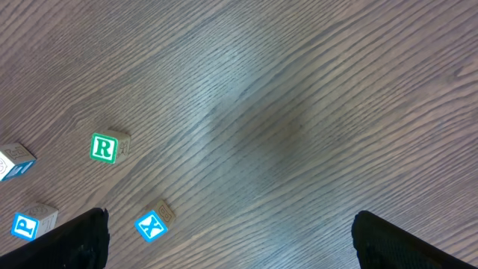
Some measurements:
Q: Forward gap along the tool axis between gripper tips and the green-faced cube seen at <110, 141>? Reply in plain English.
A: Something like 16.6 centimeters.
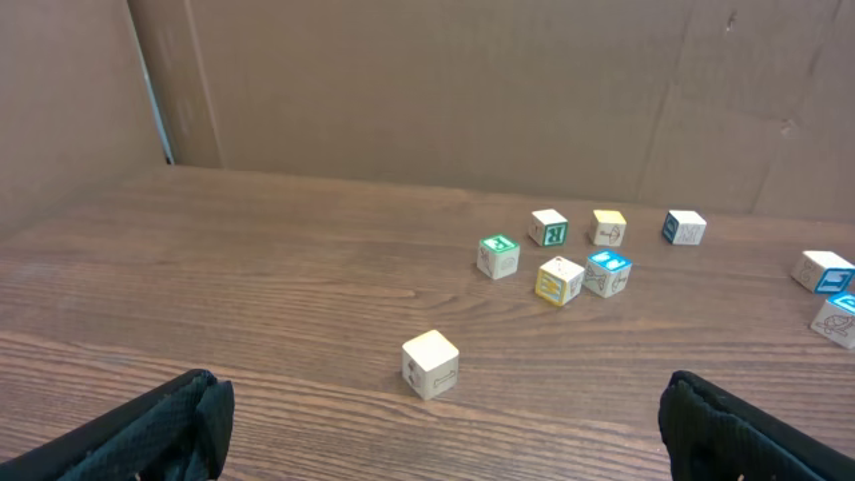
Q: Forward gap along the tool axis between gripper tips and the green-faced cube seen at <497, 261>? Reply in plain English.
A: Something like 29.6 centimeters.
